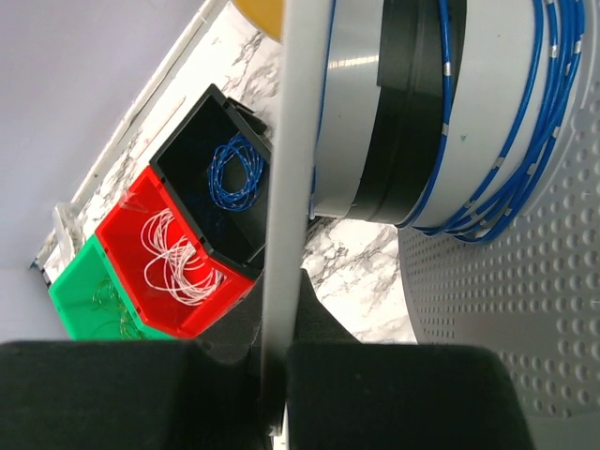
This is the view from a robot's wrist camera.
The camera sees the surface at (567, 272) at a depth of 7.9 cm.
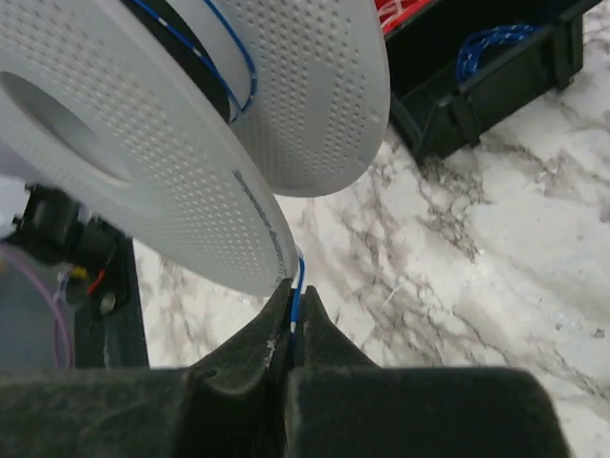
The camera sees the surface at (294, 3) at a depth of 13.3 cm.
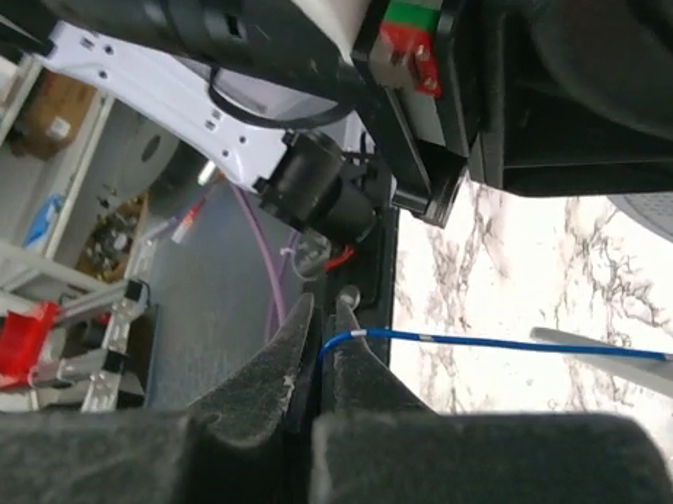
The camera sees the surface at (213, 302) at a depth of 76.0 cm.
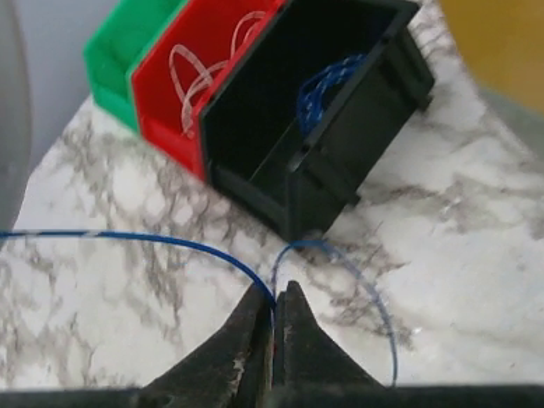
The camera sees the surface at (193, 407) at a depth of 6.9 cm.
